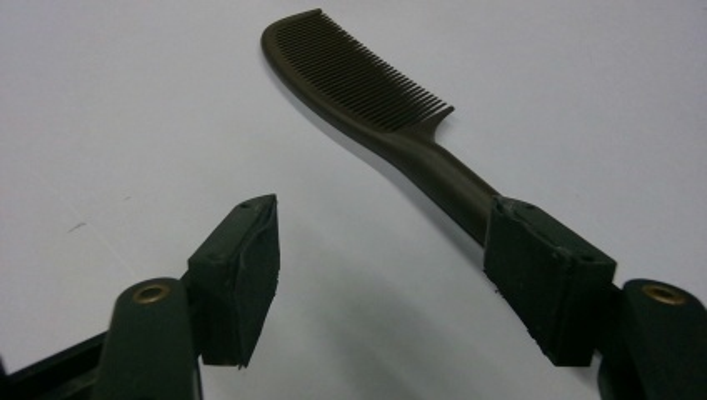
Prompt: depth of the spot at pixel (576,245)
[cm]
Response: roughly 7.2 cm

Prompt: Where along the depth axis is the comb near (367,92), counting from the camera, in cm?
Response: roughly 17.3 cm

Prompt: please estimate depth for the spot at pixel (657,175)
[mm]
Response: roughly 172 mm

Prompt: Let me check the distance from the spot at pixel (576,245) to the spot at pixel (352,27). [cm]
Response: roughly 17.7 cm

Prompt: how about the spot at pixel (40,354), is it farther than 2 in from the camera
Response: yep

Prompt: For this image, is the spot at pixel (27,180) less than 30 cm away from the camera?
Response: yep

